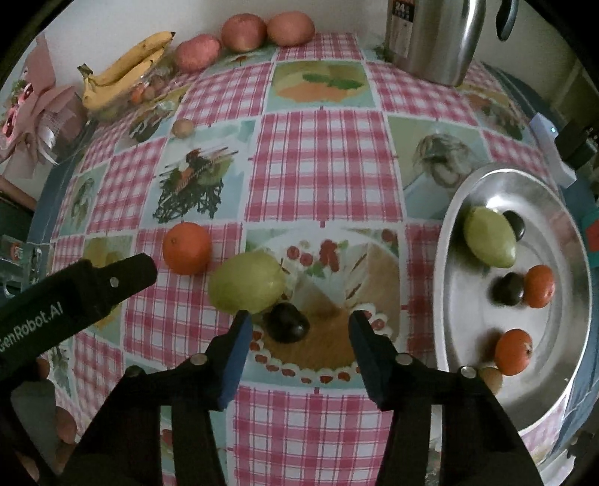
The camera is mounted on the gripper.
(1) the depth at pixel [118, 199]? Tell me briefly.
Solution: Around 214 millimetres.
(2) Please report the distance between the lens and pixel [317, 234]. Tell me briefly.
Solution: The depth is 168 millimetres.
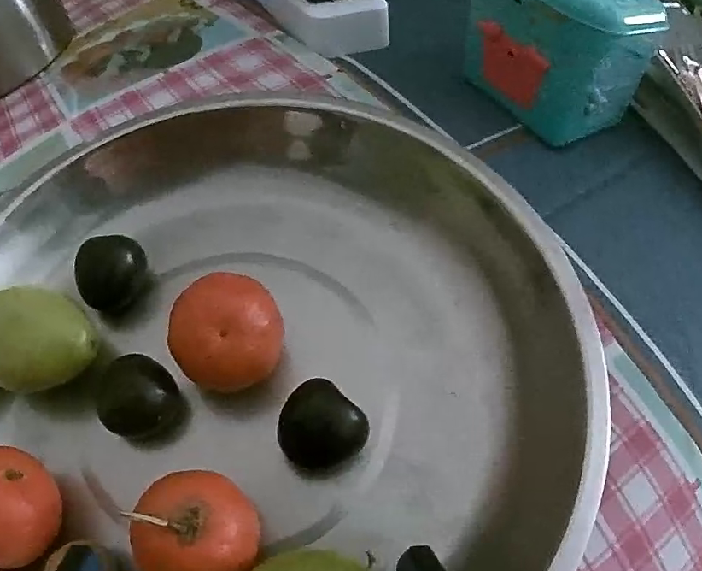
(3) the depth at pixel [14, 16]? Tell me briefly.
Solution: Around 262 millimetres.
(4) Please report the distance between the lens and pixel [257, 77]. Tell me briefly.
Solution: The depth is 271 millimetres.
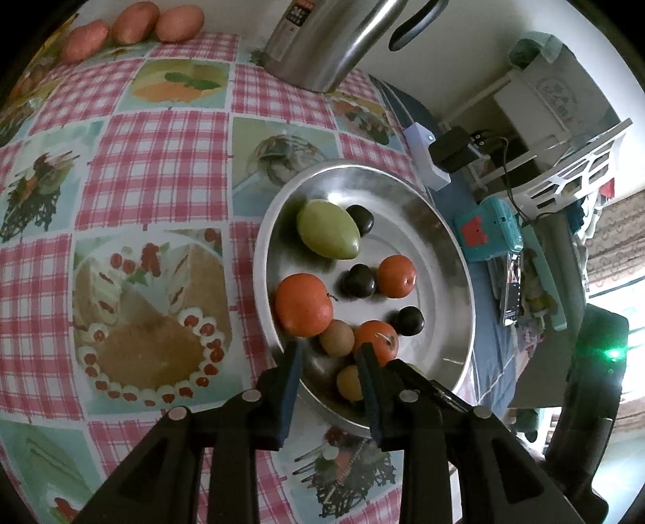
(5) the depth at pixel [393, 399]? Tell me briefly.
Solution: Around 76 millimetres.
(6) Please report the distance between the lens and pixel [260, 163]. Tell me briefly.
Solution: The depth is 191 millimetres.
